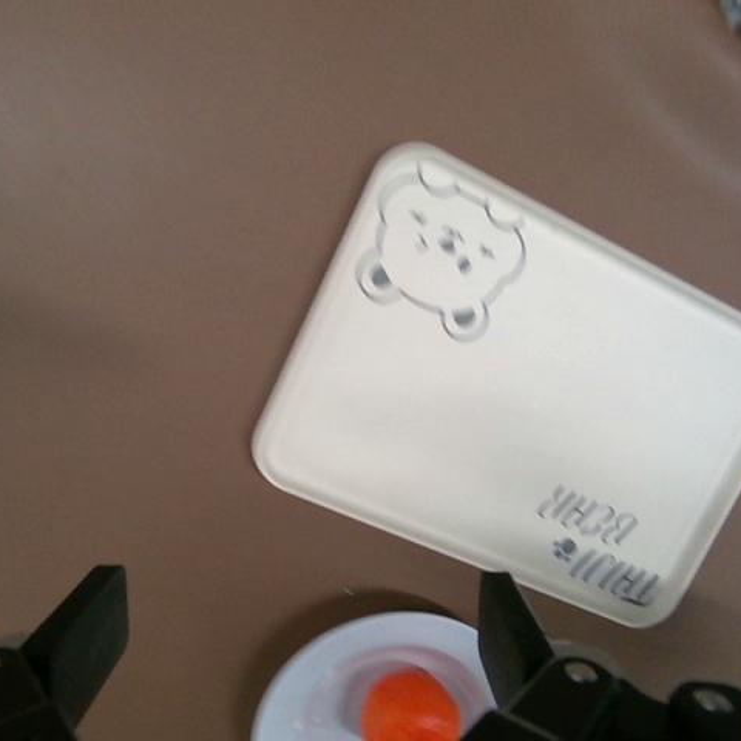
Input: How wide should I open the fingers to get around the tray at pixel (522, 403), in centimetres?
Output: Best guess: 27 centimetres.
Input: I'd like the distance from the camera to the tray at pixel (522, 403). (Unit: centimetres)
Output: 46 centimetres.
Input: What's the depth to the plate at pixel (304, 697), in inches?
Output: Its depth is about 18 inches.
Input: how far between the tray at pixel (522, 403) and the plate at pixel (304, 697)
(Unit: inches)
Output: About 11 inches.
